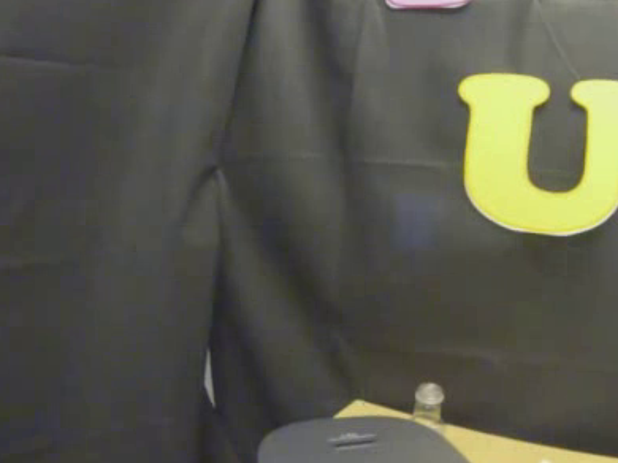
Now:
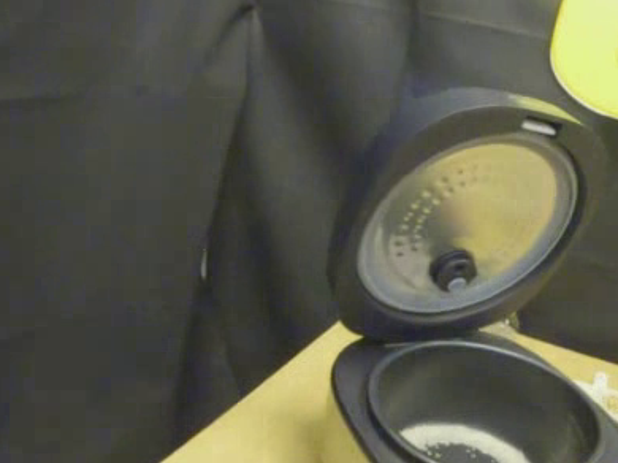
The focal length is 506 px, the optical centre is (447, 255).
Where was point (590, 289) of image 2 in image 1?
[537, 387]
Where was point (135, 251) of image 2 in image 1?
[145, 380]
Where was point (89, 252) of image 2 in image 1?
[107, 383]
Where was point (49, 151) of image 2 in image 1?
[63, 305]
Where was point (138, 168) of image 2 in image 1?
[139, 314]
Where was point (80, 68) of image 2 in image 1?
[77, 238]
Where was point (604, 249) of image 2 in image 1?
[544, 349]
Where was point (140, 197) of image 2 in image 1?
[143, 336]
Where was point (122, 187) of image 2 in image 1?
[128, 330]
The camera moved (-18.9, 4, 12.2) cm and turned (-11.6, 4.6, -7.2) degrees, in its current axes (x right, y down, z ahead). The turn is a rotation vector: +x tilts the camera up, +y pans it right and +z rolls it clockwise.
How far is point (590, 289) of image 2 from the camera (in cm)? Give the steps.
Same point in image 1: (537, 387)
Lens distortion: too large to triangulate
Depth ≈ 91.0 cm
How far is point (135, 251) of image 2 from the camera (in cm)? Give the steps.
Same point in image 1: (145, 380)
Lens distortion: too large to triangulate
Depth ≈ 76.8 cm
